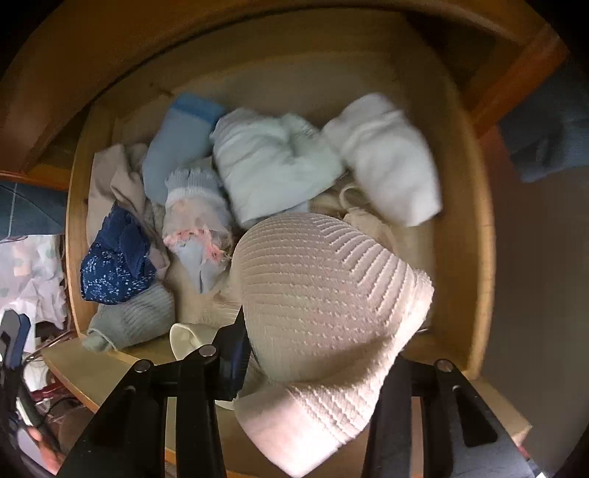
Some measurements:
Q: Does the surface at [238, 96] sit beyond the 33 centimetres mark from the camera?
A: No.
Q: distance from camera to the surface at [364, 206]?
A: 17.3 centimetres.
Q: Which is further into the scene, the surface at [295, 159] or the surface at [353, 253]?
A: The surface at [295, 159].
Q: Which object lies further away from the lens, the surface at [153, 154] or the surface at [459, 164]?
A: The surface at [153, 154].
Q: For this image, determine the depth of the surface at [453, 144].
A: 11.2 centimetres.
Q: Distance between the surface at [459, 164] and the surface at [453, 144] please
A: 1.5 centimetres.
